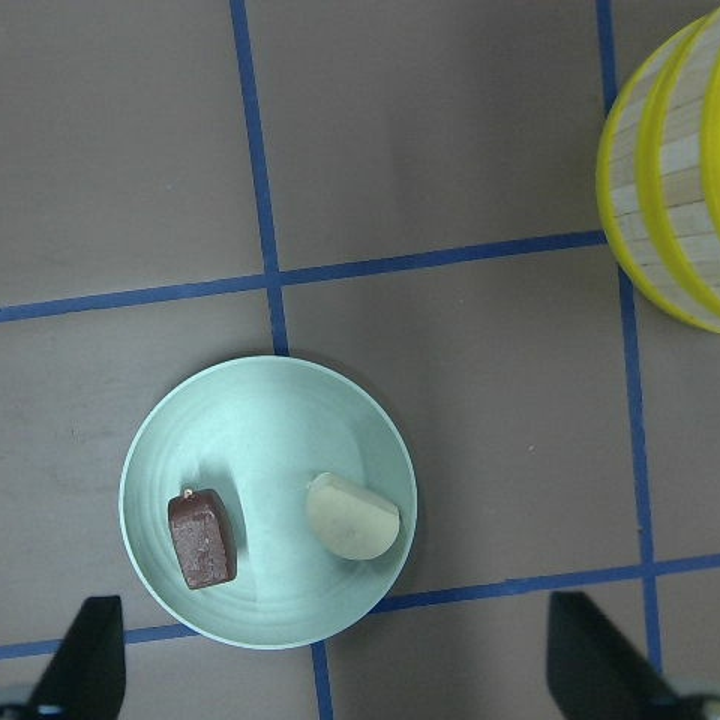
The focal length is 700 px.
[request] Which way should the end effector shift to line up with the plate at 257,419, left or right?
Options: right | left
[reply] left
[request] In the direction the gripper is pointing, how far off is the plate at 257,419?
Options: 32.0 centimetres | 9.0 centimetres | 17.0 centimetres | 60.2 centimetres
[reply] 32.0 centimetres
